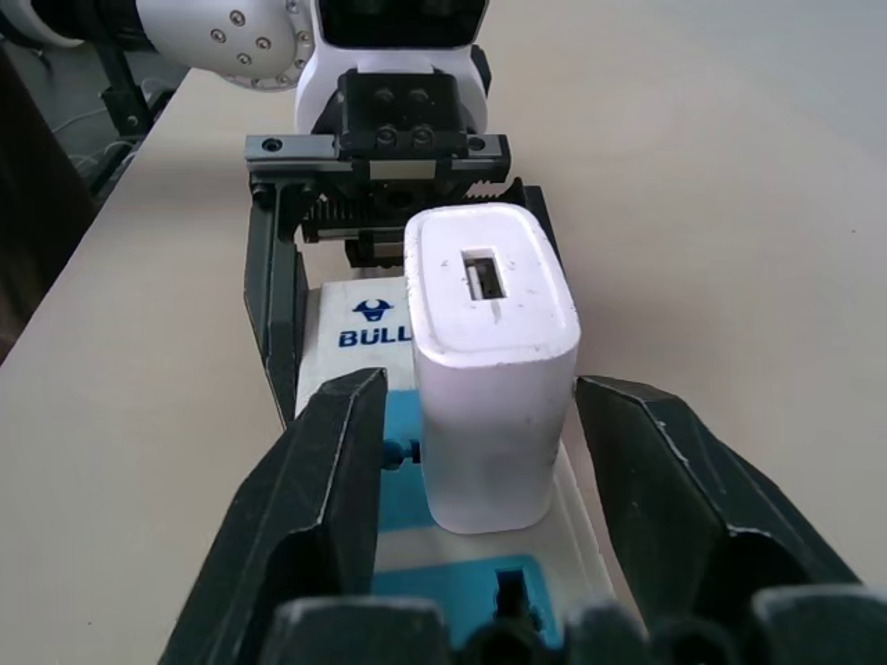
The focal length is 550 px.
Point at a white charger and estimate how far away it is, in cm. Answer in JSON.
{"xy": [492, 374], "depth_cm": 8.2}
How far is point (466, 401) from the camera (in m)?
0.085
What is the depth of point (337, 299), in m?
0.152
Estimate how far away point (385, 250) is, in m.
0.189
